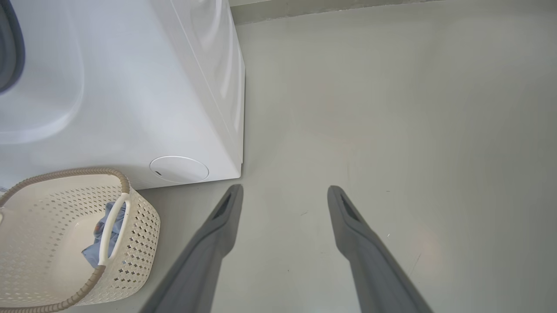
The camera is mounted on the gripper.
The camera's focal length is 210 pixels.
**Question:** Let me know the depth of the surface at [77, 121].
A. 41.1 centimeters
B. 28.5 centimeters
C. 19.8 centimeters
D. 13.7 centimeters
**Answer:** B.

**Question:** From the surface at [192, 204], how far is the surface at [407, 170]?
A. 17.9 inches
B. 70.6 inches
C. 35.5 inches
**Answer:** A.

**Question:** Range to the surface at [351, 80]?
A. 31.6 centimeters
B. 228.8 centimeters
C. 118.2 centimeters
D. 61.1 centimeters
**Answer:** D.

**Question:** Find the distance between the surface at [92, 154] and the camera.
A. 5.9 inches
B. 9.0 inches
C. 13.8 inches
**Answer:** C.

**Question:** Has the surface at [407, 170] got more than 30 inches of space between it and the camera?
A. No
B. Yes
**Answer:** A.

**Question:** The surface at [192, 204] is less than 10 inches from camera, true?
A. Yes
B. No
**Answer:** B.

